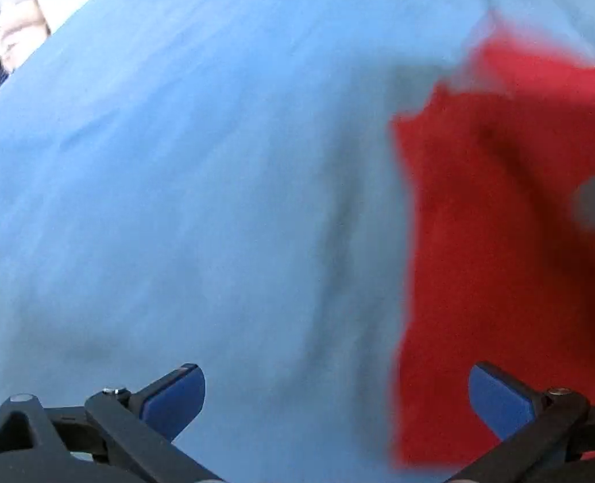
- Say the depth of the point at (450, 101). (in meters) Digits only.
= 0.292
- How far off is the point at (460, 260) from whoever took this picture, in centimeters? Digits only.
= 21.0
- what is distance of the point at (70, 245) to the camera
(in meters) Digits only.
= 0.255
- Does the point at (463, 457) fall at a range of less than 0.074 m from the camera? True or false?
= False.
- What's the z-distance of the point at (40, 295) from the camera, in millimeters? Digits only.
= 235
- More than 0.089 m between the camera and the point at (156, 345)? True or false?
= True.
